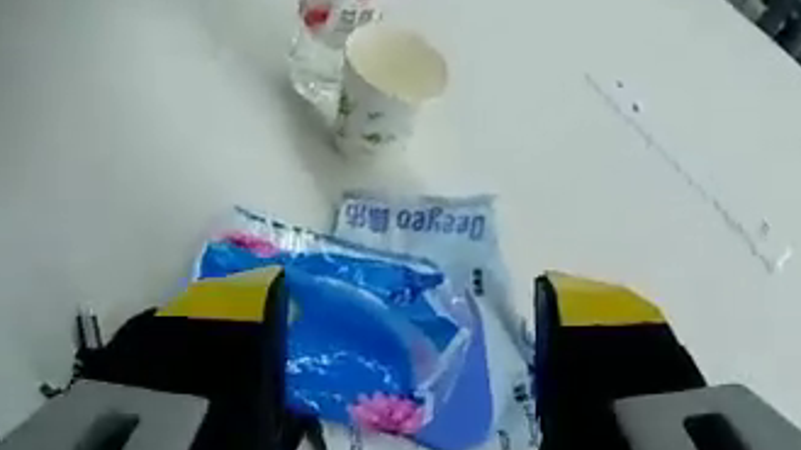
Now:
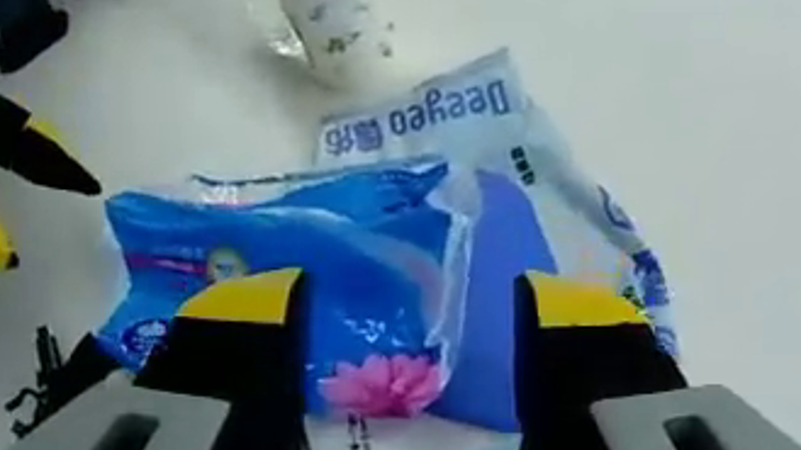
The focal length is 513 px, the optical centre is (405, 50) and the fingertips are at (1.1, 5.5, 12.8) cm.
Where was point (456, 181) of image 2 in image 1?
[446, 291]
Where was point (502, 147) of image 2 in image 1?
[469, 265]
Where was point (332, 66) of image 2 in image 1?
[359, 148]
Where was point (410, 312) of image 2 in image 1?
[405, 368]
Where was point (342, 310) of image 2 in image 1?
[362, 357]
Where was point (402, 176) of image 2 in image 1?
[410, 273]
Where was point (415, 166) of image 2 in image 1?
[418, 266]
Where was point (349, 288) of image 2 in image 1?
[372, 346]
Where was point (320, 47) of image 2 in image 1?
[360, 132]
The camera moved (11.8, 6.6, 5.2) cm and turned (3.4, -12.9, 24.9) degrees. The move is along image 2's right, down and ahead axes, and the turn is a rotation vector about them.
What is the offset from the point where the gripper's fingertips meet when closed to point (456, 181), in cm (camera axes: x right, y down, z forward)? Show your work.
In image 1: (446, 291)
Lens distortion: too large to triangulate
Depth by eye ≈ 18.8 cm
Right of the camera = (x − centre x) × depth ÷ focal length = (456 − 405) × 18.8 ÷ 513 = 1.9 cm
Down from the camera = (y − centre y) × depth ÷ focal length = (181 − 50) × 18.8 ÷ 513 = 4.8 cm
From the fingertips = (right, down, depth) − fingertips = (1.9, 4.8, 18.8) − (1.1, 5.5, 12.8) = (0.8, -0.7, 6.0) cm
Would the fingertips close on that exact spot? no
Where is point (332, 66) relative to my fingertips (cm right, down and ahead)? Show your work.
In image 1: (359, 148)
Lens distortion: small
Corrected for the turn = (359, 148) rotated by (-3.4, 12.9, -24.9) degrees = (525, 166)
Disparity in x = 525 − 332 = 193 px
Pixels from centre = 525 − 405 = 120 px
Depth = (focal length × move right − pixels from centre × move ahead) ÷ disparity = (513 × 11.8 − 120 × 5.2) ÷ 193 = (6053.4 − 624) ÷ 193 = 5429.4 ÷ 193 = 28.1 cm
Right of the camera = (x − centre x) × depth ÷ focal length = (332 − 405) × 28.1 ÷ 513 = -4.0 cm
Down from the camera = (y − centre y) × depth ÷ focal length = (66 − 50) × 28.1 ÷ 513 = 0.9 cm
From the fingertips = (right, down, depth) − fingertips = (-4.0, 0.9, 28.1) − (1.1, 5.5, 12.8) = (-5.1, -4.6, 15.3) cm
Would the fingertips close on that exact spot? no
